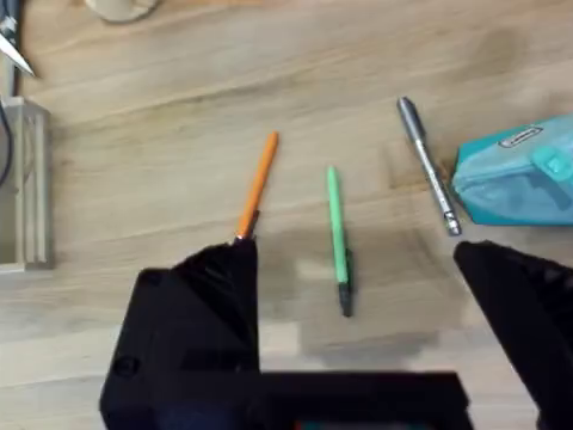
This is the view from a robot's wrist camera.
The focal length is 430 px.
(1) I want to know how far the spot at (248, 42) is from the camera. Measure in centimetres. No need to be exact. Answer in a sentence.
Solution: The spot at (248, 42) sits 46 centimeters from the camera.
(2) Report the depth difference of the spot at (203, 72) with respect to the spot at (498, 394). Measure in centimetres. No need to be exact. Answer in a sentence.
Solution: The depth gap between the spot at (498, 394) and the farther spot at (203, 72) is 7 centimeters.
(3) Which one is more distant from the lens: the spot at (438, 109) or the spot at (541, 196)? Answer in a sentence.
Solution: Depth comparison of the spot at (438, 109) and the spot at (541, 196): the farther is the spot at (438, 109).
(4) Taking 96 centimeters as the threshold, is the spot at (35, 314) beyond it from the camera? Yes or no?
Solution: no
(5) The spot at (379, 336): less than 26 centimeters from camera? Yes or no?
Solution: no
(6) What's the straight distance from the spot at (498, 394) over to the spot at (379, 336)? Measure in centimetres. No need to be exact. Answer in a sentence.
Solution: The Euclidean distance from the spot at (498, 394) to the spot at (379, 336) measures 11 centimeters.
